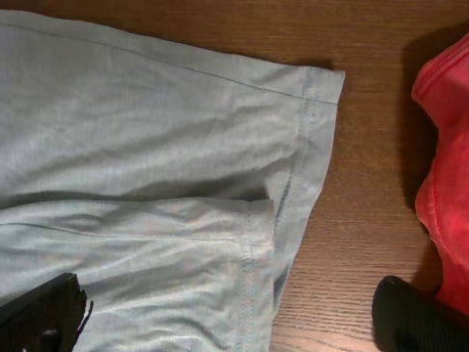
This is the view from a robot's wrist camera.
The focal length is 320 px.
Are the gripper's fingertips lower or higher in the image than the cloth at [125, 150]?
lower
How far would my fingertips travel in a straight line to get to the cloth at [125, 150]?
5.5 in
